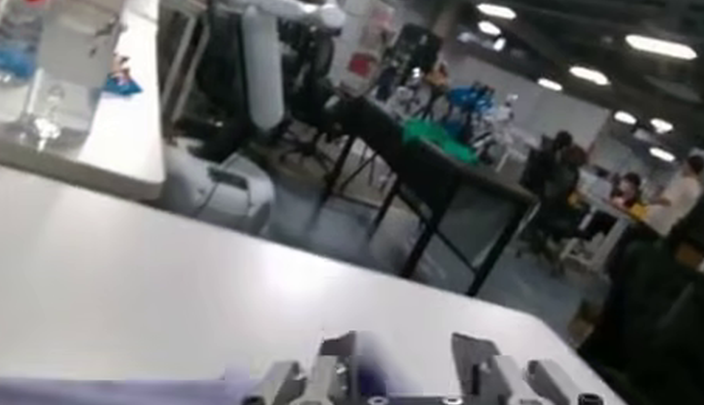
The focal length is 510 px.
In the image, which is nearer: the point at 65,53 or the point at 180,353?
the point at 180,353

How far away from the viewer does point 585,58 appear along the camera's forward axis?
571.4cm

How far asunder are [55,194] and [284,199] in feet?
8.742

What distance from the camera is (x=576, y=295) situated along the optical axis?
391.2cm

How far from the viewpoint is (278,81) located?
7.087 ft

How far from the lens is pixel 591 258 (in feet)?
15.157

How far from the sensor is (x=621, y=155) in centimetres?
557.7

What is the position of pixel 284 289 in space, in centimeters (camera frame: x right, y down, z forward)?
(-6.8, 8.8, 51.6)

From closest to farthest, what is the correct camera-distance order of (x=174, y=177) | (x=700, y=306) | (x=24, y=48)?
(x=24, y=48) → (x=700, y=306) → (x=174, y=177)

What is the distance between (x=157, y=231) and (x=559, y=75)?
19.895 ft

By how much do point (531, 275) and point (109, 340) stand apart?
387.1 centimetres

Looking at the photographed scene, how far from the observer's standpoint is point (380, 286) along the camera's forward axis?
62.2 centimetres

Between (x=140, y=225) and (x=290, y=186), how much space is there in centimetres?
290.1

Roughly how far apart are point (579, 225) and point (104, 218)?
4.403 metres

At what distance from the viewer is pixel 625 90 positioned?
18.443ft

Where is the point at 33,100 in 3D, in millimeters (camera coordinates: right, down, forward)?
(-342, -109, 566)

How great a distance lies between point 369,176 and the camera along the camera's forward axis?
431.1 centimetres

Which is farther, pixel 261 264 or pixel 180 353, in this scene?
pixel 261 264

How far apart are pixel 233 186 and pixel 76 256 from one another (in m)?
1.895

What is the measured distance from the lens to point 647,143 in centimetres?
547.5

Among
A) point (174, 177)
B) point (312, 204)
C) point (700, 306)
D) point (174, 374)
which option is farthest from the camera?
point (312, 204)

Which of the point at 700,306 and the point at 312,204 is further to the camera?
the point at 312,204

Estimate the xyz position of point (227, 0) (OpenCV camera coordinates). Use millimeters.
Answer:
(-452, -730, 1901)
